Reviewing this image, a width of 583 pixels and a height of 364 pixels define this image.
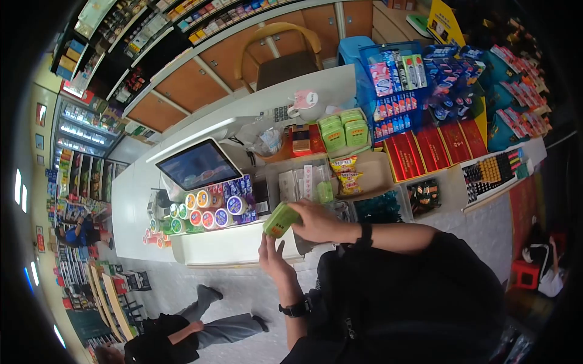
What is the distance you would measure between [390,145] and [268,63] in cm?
142.7

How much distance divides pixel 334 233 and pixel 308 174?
28.6 cm

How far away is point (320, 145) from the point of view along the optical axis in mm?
566

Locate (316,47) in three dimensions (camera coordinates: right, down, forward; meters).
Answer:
(0.109, -0.820, 0.898)

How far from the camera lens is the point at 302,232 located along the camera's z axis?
0.388 m

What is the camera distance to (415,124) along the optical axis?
48.3 cm

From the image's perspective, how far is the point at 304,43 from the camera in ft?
3.813

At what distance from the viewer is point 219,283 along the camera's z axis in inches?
62.17

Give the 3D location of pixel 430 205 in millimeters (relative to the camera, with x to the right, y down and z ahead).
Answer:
(550, 91, 635)

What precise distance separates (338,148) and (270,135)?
0.662 ft

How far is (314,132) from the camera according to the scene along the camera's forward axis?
567 millimetres

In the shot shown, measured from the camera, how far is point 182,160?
460 mm

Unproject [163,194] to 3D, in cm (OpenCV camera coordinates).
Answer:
(-62.6, 5.1, 69.5)

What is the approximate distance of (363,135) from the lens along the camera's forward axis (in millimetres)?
480

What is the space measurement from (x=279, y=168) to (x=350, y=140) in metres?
0.256

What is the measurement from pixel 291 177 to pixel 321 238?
30.3 centimetres

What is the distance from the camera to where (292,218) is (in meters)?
0.477

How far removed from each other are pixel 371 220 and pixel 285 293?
465mm
